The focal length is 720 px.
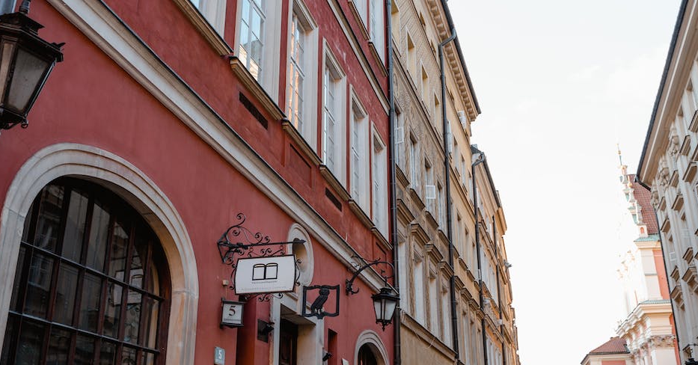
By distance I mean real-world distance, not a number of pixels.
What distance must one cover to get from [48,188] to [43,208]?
16cm

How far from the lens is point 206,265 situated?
7089 millimetres

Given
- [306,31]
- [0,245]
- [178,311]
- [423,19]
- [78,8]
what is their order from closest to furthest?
[0,245] < [78,8] < [178,311] < [306,31] < [423,19]

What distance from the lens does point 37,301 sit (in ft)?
16.3

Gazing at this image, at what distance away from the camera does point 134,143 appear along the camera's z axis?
601cm

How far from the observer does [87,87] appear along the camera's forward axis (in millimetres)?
5427

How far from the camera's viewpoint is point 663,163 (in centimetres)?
2961

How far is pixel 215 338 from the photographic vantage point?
706 centimetres

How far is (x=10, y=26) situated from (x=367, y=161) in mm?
10324

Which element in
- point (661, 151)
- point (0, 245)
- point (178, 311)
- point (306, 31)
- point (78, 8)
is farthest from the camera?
point (661, 151)

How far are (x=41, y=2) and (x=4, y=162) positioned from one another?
1.21m

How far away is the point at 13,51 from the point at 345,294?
8.40 meters

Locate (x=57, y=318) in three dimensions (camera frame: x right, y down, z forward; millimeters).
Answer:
(-2077, 966, 5165)

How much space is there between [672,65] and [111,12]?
73.3 feet

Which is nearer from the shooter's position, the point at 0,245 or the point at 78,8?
the point at 0,245

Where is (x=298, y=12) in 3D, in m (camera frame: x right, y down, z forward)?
(-0.75, -2.53, 10.67)

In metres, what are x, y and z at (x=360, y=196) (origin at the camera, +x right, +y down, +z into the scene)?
(0.22, 0.26, 13.43)

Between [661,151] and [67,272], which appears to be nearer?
[67,272]

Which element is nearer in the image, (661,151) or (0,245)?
(0,245)

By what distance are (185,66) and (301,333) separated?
4.49m

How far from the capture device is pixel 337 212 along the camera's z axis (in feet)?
37.9

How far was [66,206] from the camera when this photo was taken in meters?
5.45

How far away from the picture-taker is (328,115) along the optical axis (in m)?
11.9
